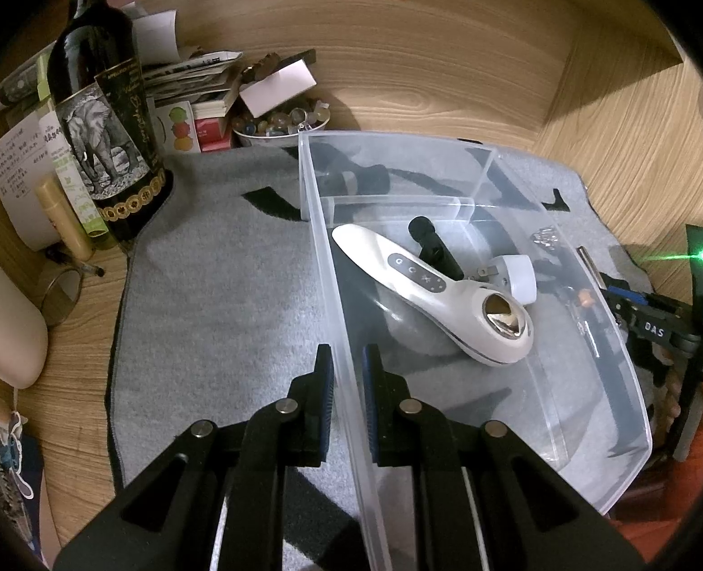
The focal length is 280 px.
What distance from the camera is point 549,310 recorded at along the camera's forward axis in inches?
7.72

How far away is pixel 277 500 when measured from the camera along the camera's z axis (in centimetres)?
4.4

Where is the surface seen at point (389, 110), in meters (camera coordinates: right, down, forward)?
(0.054, -0.243, 0.329)

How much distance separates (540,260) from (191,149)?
0.31 metres

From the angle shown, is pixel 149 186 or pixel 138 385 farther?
pixel 149 186

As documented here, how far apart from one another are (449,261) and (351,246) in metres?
0.07

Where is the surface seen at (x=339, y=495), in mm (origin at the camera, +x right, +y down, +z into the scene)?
(-6, 109, 113)

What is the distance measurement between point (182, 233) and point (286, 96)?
0.539ft

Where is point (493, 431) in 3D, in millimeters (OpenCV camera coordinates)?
(39, 41, 62)

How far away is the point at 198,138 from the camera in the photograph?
0.663 feet

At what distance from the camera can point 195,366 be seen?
0.473 ft

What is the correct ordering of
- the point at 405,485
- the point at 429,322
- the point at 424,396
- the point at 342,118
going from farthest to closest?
1. the point at 342,118
2. the point at 429,322
3. the point at 424,396
4. the point at 405,485

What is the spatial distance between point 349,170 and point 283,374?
0.14 metres

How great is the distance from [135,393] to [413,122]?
0.45 metres

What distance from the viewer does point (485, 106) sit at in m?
0.34

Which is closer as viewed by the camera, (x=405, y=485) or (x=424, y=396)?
(x=405, y=485)

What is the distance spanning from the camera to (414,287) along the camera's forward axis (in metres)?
0.17

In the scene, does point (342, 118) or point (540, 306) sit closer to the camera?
point (540, 306)

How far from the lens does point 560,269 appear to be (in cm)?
14.5

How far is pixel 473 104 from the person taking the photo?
334mm

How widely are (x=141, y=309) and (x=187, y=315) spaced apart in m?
0.04

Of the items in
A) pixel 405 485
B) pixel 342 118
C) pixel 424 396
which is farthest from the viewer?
pixel 342 118

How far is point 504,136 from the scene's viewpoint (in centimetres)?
38.9
